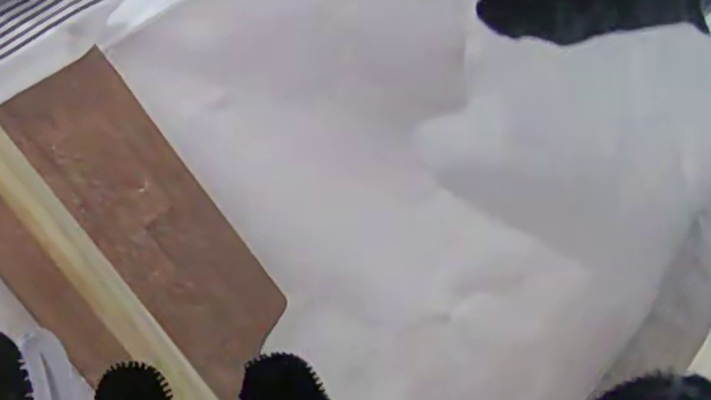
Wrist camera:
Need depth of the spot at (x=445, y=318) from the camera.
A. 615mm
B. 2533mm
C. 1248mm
A
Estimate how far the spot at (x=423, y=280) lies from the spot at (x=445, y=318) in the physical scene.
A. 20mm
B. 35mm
B
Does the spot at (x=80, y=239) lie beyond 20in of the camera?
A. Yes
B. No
B
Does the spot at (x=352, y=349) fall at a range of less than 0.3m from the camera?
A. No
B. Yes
A
